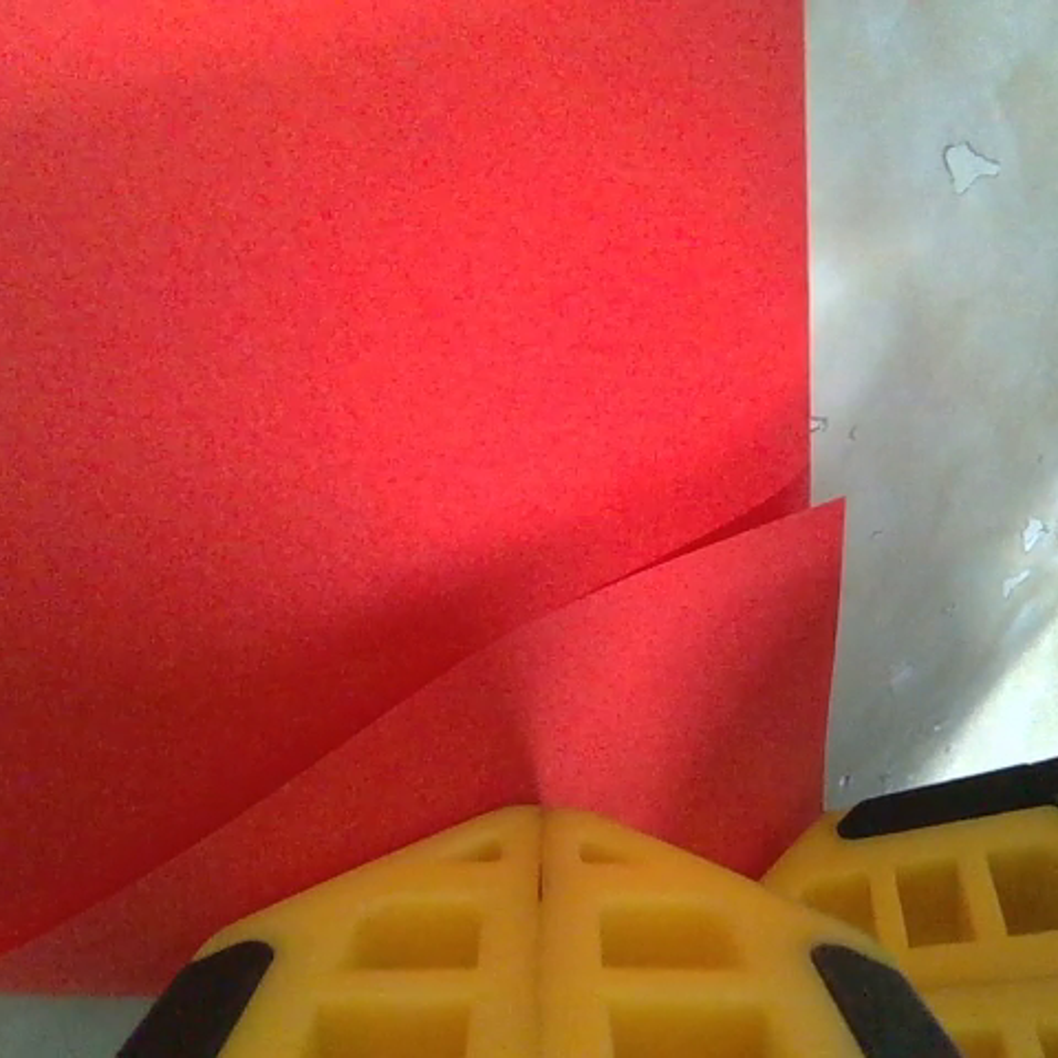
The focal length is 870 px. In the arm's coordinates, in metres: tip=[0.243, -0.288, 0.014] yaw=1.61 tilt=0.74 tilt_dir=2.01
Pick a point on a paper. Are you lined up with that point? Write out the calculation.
Paper: at (327, 331)
Where the gripper would land if it went straight down: (538, 852)
Error right in the image: about -0.022 m
Error up in the image: about 0.054 m
Image right, in the arm's axes = (cos(yaw), sin(yaw)) = (cos(1.61), sin(1.61)) = (-0.039, 0.999)
Image up, in the arm's axes = (-sin(yaw), cos(yaw)) = (-0.999, -0.039)
Move = error right * image right + error up * image up = -0.022 * (-0.039, 0.999) + 0.054 * (-0.999, -0.039) = (-0.053, -0.024) m
Goal = tip + move = (0.243, -0.288) + (-0.053, -0.024) = (0.190, -0.312) m
Distance to move = sqrt((-0.053)^2 + (-0.024)^2) = 0.058 m
Lined up (within 0.02 m)? 0.058 >= 0.02, so no
